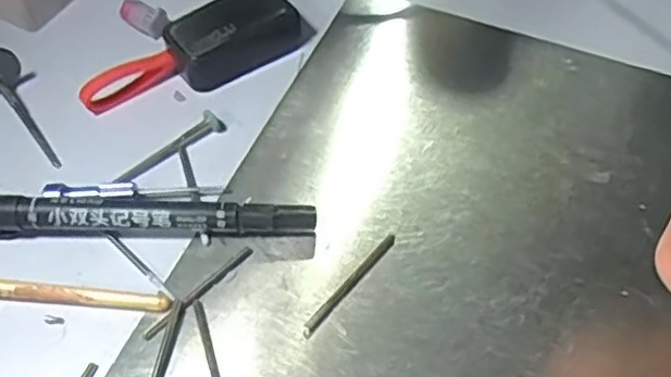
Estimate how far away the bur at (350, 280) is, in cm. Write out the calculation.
Opposite edges: (394, 234), (303, 335)
True size ~ 4.3 cm
Size in the image = sqrt((394 - 303)**2 + (335 - 234)**2) = 136 px
Focal length ~ 690 px
Distance = focal length * true size / size in the image = 690 * 4.3 / 136 = 21.8 cm
